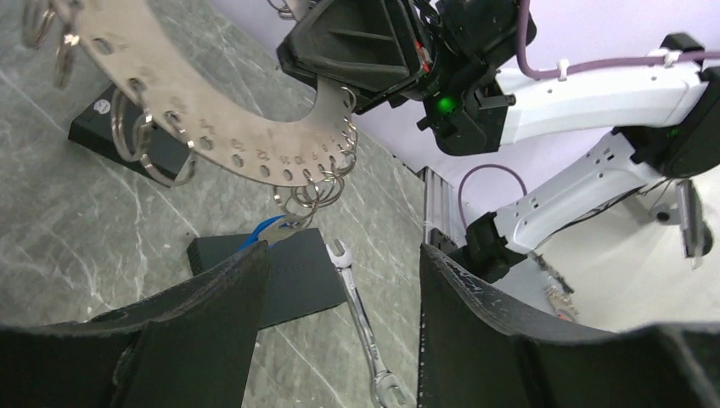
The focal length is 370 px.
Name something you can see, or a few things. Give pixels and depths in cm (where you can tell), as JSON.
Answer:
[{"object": "keyring", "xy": [190, 145]}, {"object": "black block", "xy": [294, 285], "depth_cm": 40.0}, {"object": "blue tag", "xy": [258, 232]}]

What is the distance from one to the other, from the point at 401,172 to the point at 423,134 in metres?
0.107

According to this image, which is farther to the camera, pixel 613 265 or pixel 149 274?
pixel 613 265

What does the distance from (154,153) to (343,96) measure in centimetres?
26.8

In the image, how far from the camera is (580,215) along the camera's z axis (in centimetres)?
48.1

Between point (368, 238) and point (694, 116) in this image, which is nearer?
point (694, 116)

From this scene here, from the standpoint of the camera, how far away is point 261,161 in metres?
0.126

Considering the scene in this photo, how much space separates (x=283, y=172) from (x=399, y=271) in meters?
0.467

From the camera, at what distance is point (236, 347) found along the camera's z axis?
108 millimetres

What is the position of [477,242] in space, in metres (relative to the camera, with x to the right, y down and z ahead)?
(0.183, 0.056, 0.565)

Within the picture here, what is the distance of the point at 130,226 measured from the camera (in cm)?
34.3

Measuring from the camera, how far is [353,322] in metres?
0.459

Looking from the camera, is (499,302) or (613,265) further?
(613,265)

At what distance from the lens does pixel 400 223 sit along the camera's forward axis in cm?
65.1

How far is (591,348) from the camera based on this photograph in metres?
0.043

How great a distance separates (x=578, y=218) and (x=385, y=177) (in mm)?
332

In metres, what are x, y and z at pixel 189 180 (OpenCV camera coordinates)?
(-0.190, -0.029, 0.410)

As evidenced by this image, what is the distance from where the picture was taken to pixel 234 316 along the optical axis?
0.107 meters
